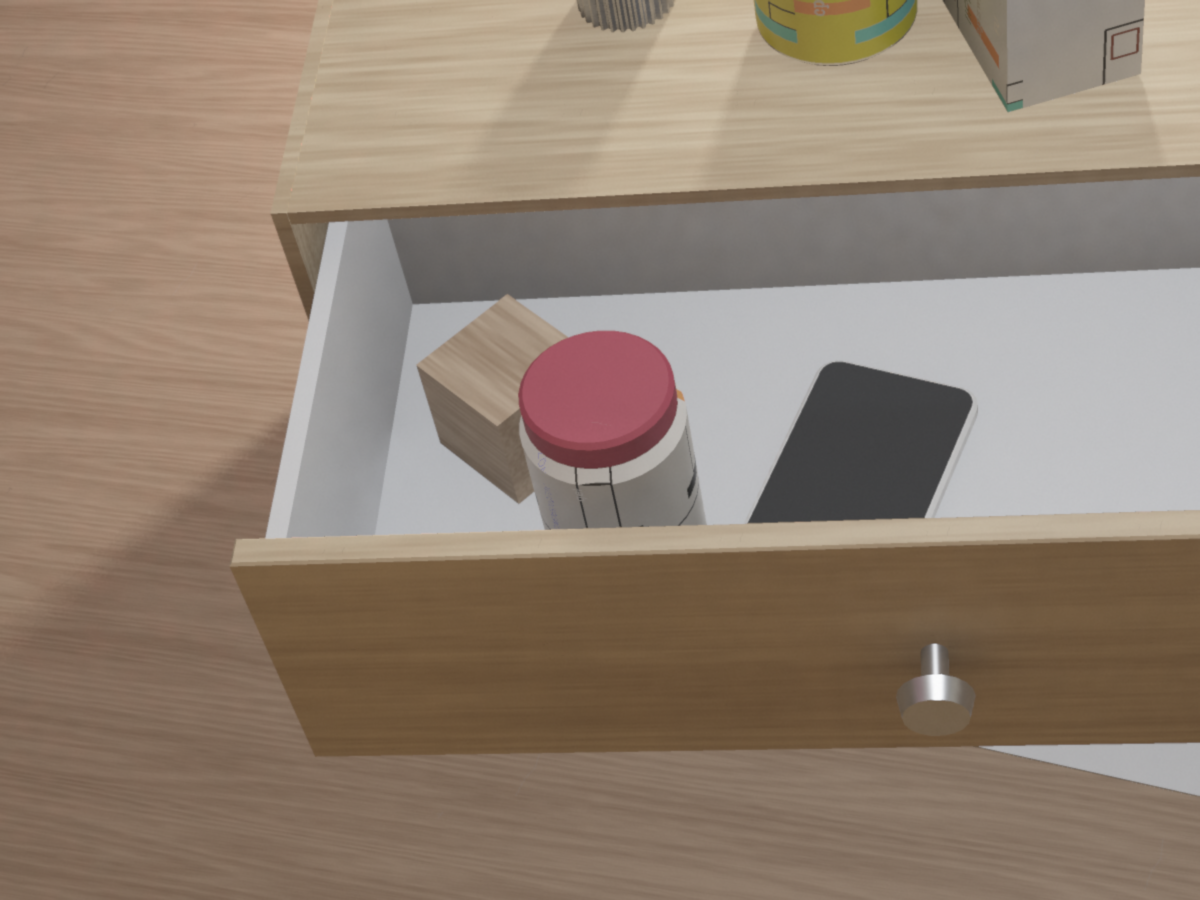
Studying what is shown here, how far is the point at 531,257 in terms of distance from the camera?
1.027 m

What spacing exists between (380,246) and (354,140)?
81 millimetres

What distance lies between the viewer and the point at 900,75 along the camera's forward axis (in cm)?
90.6

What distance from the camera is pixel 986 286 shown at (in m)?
1.013

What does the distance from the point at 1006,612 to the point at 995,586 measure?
0.053 feet

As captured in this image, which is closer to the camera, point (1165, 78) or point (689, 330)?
point (1165, 78)

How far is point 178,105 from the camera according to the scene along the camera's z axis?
140.7cm

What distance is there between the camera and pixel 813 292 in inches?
40.38

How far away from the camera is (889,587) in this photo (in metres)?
0.790

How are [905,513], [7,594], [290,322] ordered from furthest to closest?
[290,322] > [7,594] > [905,513]

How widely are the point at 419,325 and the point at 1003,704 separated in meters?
0.345

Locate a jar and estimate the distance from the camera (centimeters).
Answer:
[608,435], 83.7 centimeters

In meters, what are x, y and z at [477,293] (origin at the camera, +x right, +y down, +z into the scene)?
(-0.056, -0.072, 1.048)

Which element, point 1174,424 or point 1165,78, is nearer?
point 1165,78

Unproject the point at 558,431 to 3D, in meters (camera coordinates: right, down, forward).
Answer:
(-0.015, -0.007, 0.842)

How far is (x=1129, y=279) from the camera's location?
100.4 cm

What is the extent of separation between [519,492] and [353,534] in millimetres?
76

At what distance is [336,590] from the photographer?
815 millimetres
